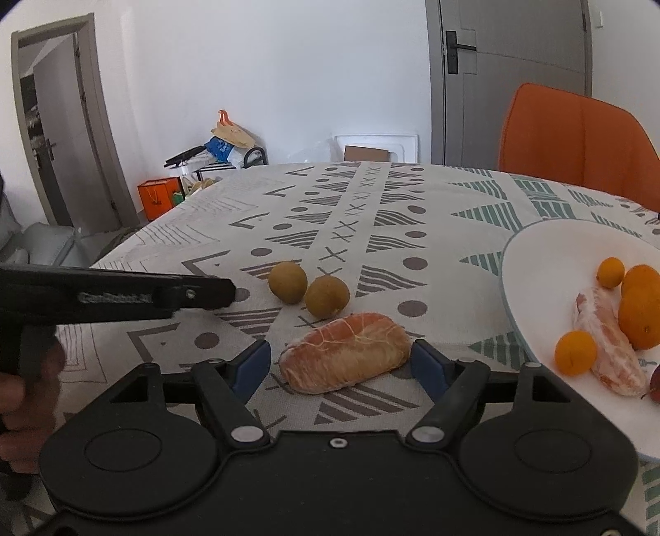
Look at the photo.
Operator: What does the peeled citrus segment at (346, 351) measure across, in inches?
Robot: 1.3
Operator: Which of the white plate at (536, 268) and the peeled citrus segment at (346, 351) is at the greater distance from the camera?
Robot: white plate
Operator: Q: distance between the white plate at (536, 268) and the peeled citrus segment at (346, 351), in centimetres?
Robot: 13.5
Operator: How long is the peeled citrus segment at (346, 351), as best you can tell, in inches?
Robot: 2.7
